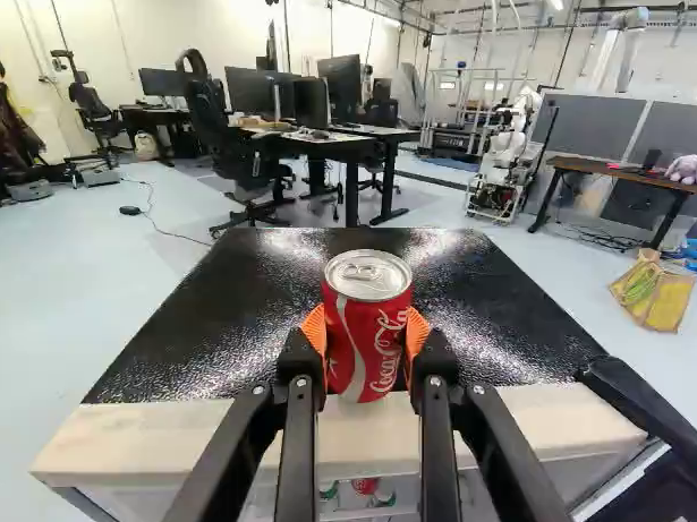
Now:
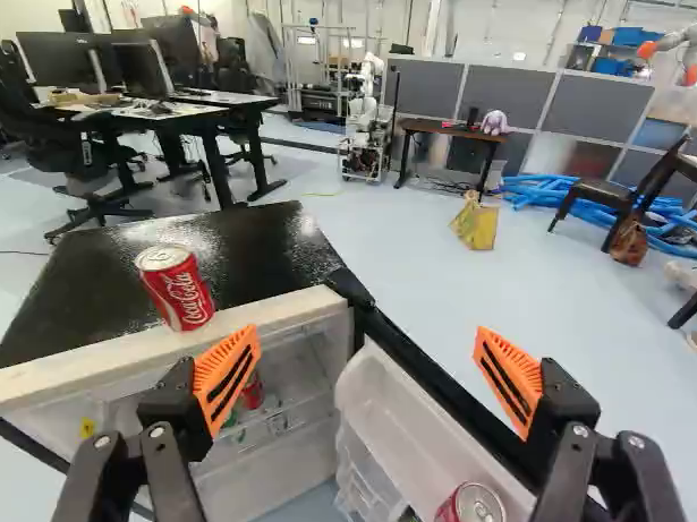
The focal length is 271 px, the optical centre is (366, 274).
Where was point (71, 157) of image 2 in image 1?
[245, 168]
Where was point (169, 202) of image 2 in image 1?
[304, 216]
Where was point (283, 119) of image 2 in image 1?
[412, 155]
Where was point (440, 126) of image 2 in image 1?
[605, 167]
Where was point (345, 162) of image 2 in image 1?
[472, 198]
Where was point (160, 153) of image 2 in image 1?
[306, 176]
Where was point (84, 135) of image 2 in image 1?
[257, 153]
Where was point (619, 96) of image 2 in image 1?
out of view
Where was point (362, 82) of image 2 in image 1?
[513, 116]
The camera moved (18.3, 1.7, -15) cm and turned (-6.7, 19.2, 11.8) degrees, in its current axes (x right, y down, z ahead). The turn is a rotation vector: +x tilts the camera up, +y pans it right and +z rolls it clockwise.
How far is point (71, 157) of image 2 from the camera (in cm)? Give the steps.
Match in image 1: (245, 168)
Lens distortion: too large to triangulate
Depth by eye ≈ 149.7 cm
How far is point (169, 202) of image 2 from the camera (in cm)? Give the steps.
Match in image 1: (304, 216)
Lens distortion: small
With the camera's turn undone = (304, 216) rotated by (6.7, -19.2, -11.8) degrees = (175, 197)
Shift in x = 175 - 169 = 6 px, too small to triangulate
Depth by eye ≈ 238.5 cm
